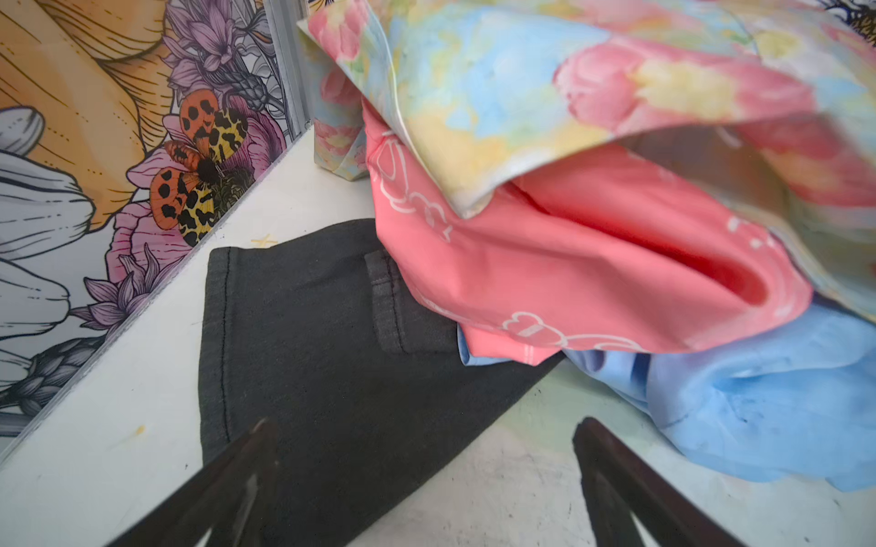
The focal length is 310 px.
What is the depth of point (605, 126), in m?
0.070
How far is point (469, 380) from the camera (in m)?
0.199
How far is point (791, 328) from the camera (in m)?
0.135
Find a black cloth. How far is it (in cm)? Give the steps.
Location: (307, 356)
Edge pixels: (243, 248), (433, 474)
Size in pixels = sqrt((433 - 243)**2 + (474 - 248)**2) = 295 px
True size ~ 21.3 cm
Depth = focal length * true size / size in pixels = 310 * 21.3 / 295 = 22.4 cm
